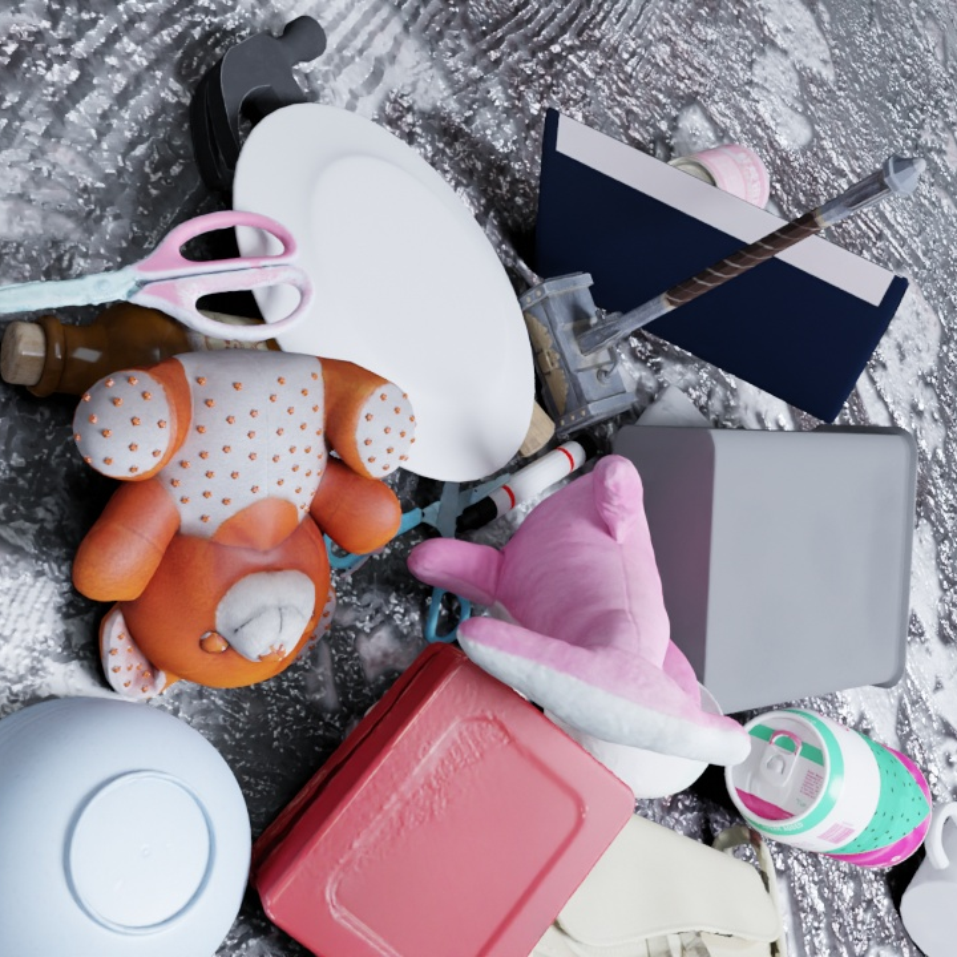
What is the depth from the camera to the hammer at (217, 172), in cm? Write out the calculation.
Edges: (274, 36), (521, 457)
Actual span across the view ≈ 30.7 cm
Span in pixels = √((521 − 274)² + (457 − 36)²) = 488 px
Focal length ≈ 1220 px
Distance from the camera = focal length × actual span ÷ span in pixels = 1220 × 30.7 ÷ 488 = 76.8 cm
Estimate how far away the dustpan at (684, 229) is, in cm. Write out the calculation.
Edges: (539, 181), (875, 349)
Actual span across the view ≈ 25.7 cm
Span in pixels = √((875 − 539)² + (349 − 181)²) = 376 px
Distance from the camera = focal length × actual span ÷ span in pixels = 1220 × 25.7 ÷ 376 = 83.4 cm
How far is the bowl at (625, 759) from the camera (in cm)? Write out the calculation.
Edges: (570, 735), (718, 701)
Actual span across the view ≈ 8.9 cm
Span in pixels = √((718 − 570)² + (735 − 701)²) = 152 px
Distance from the camera = focal length × actual span ÷ span in pixels = 1220 × 8.9 ÷ 152 = 71.4 cm
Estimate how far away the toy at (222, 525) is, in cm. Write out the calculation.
Edges: (241, 350), (241, 687)
Actual span across the view ≈ 16.2 cm
Span in pixels = 687 − 350 = 337 px
Distance from the camera = focal length × actual span ÷ span in pixels = 1220 × 16.2 ÷ 337 = 58.6 cm
